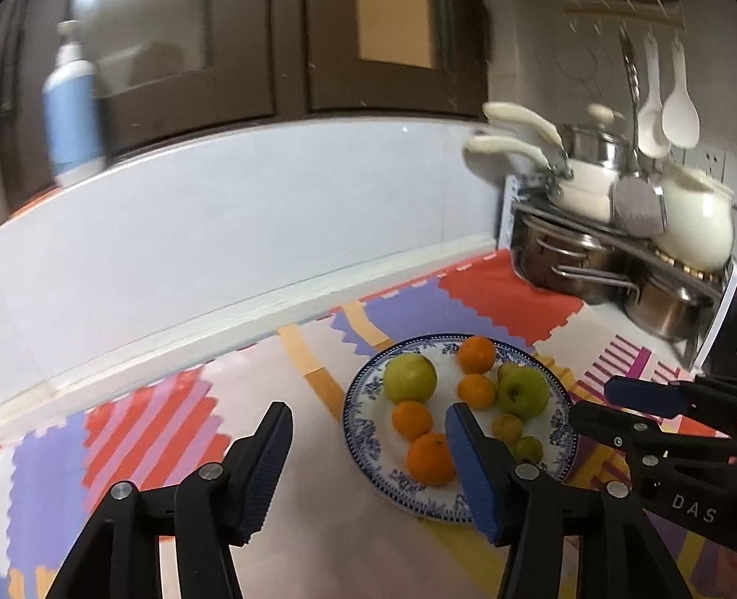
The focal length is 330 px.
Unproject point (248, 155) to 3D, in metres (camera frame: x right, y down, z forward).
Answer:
(-0.120, -0.147, 0.292)

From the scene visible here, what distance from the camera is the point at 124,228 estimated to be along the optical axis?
0.248 meters

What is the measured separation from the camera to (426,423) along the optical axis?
0.817ft

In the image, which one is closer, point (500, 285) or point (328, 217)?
point (328, 217)

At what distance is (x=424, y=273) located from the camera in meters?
0.476

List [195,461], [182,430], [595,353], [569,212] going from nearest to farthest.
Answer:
[195,461] < [182,430] < [595,353] < [569,212]

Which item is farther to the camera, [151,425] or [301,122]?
[301,122]

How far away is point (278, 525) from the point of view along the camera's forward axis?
7.52 inches

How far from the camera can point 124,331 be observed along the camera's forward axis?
0.283 meters

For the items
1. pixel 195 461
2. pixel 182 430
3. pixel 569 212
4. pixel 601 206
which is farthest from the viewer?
pixel 569 212

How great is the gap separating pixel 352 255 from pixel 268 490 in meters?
0.354

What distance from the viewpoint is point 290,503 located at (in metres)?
0.208

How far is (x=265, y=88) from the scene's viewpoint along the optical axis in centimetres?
32.1

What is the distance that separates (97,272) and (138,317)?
7.0 centimetres

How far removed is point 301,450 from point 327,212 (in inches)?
10.15

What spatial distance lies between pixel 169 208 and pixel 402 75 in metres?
0.369

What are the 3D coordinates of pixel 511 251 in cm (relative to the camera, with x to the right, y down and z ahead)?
(24.6, -8.6, 52.5)

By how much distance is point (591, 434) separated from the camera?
0.419 feet

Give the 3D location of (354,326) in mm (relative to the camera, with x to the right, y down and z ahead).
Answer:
(-18, 33, 405)

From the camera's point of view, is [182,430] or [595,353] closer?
[182,430]

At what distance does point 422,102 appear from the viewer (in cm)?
43.9

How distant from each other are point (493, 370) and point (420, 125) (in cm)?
31.5

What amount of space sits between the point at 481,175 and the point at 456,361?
0.319m
